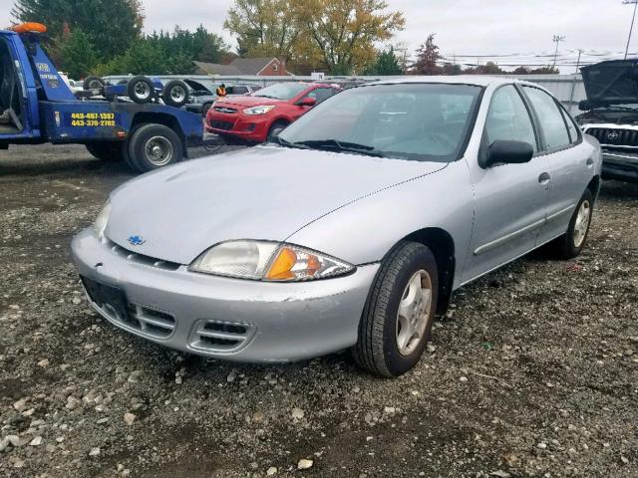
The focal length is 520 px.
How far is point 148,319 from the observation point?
228cm

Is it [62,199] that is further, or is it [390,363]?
[62,199]

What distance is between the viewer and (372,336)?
7.72ft

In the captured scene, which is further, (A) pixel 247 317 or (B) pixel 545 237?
(B) pixel 545 237

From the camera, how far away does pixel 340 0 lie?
48.4m

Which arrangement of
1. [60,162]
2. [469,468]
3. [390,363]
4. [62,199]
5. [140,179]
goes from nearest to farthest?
[469,468], [390,363], [140,179], [62,199], [60,162]

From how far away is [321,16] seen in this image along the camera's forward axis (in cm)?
5000

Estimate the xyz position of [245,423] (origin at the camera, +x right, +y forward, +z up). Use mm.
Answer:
(-324, 2285, -818)

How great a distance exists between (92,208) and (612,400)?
5.63 meters

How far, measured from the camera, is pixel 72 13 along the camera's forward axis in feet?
168

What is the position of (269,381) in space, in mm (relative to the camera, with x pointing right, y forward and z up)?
(-246, 2578, -714)

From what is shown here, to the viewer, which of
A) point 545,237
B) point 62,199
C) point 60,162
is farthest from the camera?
point 60,162

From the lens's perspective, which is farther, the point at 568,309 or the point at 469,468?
the point at 568,309

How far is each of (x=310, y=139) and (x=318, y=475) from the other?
2.11m

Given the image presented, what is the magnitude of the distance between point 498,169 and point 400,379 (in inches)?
54.9

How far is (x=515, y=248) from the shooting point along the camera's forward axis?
11.4ft

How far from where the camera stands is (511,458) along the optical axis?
2090mm

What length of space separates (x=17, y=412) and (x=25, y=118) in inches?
248

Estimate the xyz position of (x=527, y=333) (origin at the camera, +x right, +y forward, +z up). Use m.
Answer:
(1.29, 3.18, -0.58)

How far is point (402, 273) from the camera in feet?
7.82

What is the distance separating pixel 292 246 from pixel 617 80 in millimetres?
7383

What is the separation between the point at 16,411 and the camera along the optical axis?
2318mm

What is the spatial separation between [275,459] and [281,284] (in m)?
0.70
